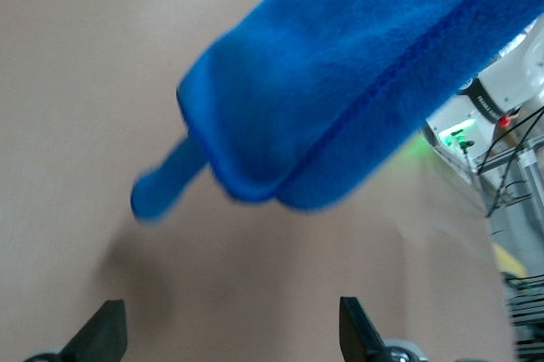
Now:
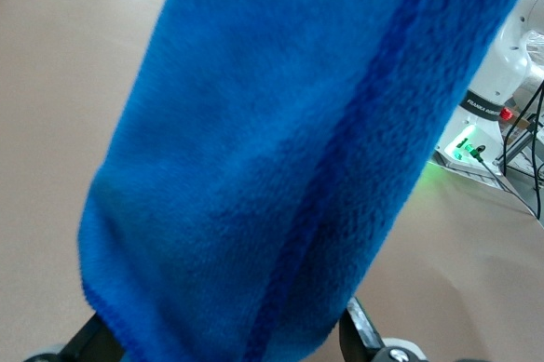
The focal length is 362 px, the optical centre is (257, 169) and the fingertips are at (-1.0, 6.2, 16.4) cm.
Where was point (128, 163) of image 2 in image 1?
[257, 25]
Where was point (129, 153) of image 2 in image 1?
[261, 18]
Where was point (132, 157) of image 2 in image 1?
[262, 21]
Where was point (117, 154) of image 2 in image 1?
[252, 17]
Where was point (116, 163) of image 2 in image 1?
[248, 24]
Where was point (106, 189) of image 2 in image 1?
[230, 43]
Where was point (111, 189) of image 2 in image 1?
[235, 42]
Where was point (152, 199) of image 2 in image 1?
[269, 50]
